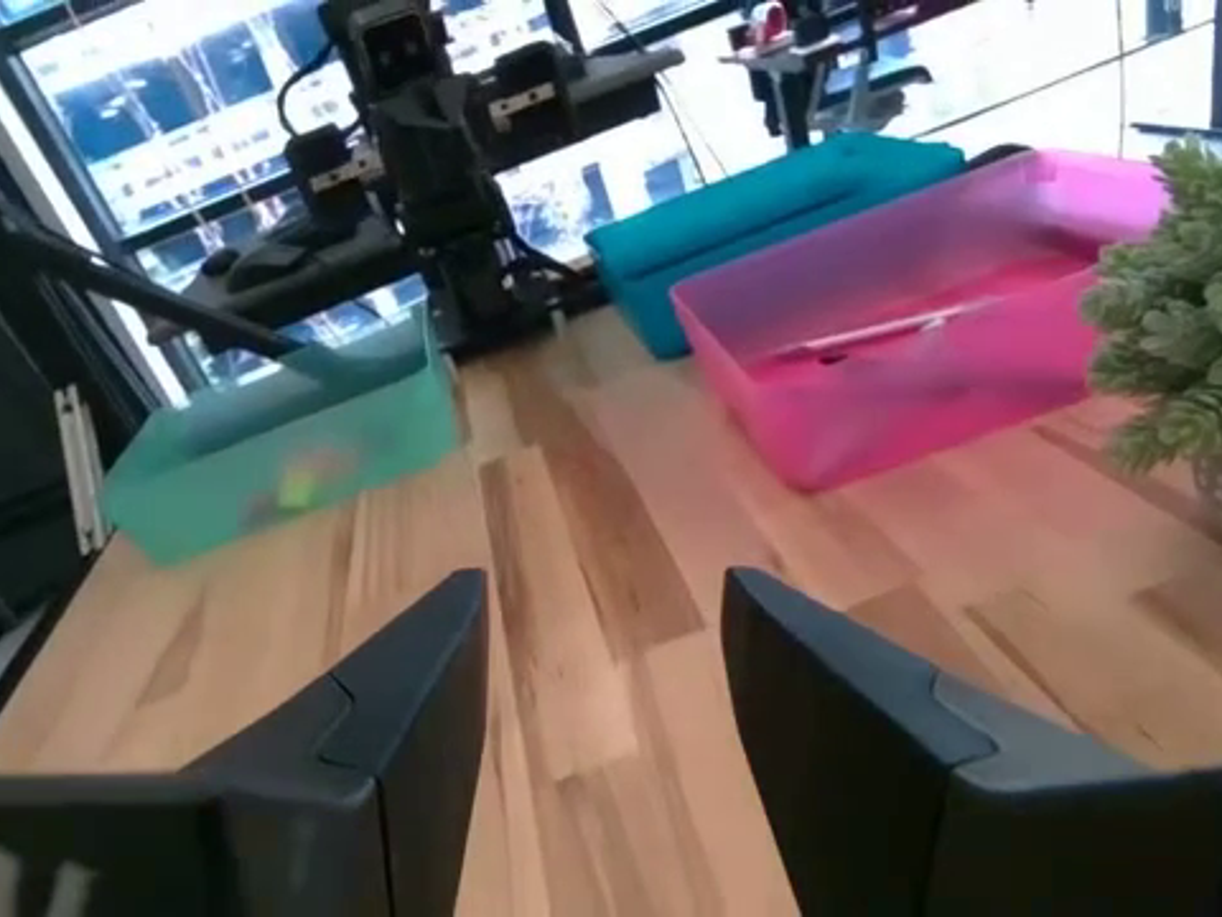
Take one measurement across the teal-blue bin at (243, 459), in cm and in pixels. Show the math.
Real span ~ 25.0 cm
Edges: (103, 509), (446, 379)
Span in pixels = sqrt((446 - 103)**2 + (509 - 379)**2) = 367 px
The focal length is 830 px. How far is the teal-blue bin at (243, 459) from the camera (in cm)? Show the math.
Depth = focal length * real span / span in pixels = 830 * 25.0 / 367 = 56.5 cm
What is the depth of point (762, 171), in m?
0.723
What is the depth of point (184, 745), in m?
0.401
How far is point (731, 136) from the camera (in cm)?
350.1
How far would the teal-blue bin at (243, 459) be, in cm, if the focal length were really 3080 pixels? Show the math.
Depth = focal length * real span / span in pixels = 3080 * 25.0 / 367 = 209.8 cm
